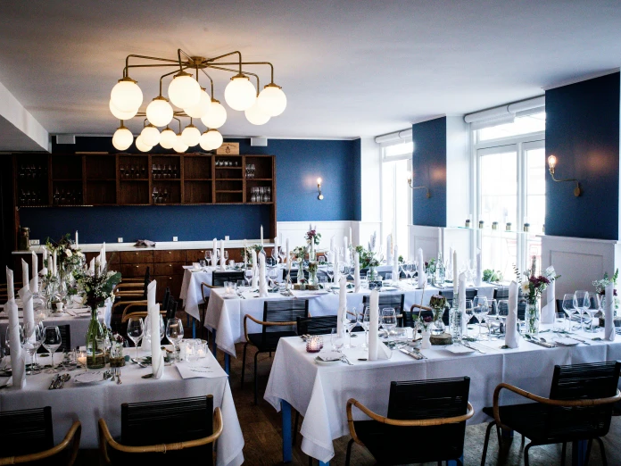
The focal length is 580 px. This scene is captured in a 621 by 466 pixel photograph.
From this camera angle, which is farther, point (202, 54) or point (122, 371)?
point (202, 54)

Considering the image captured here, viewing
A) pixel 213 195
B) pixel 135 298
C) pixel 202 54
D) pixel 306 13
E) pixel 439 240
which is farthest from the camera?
pixel 213 195

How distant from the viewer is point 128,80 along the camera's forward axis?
4093 mm

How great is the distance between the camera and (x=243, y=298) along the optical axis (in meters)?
5.89

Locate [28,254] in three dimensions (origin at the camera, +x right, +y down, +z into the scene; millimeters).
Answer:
(-4910, 382, 9978)

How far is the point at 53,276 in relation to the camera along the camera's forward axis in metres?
6.01

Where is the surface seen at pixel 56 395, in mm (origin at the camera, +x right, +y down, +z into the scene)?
(-1324, 849, 2987)

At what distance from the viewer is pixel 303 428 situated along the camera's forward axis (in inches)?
129

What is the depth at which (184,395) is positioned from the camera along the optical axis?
3.15 meters

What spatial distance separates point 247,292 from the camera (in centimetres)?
626

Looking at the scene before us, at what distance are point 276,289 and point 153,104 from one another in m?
2.59

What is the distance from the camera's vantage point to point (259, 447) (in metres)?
4.14

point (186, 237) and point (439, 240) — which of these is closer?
point (439, 240)

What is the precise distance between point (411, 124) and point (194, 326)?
547cm

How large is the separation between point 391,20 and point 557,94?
11.7 ft

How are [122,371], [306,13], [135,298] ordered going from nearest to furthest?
[122,371] < [306,13] < [135,298]

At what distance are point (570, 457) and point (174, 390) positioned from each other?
2.81 meters

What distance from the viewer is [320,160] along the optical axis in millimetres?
12344

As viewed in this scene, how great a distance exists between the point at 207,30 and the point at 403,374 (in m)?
2.91

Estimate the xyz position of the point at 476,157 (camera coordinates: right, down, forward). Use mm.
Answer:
(2626, -1197, 9241)

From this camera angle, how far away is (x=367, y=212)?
40.3ft

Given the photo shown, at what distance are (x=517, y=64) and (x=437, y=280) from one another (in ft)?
8.38

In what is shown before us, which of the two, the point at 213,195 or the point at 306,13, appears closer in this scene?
the point at 306,13
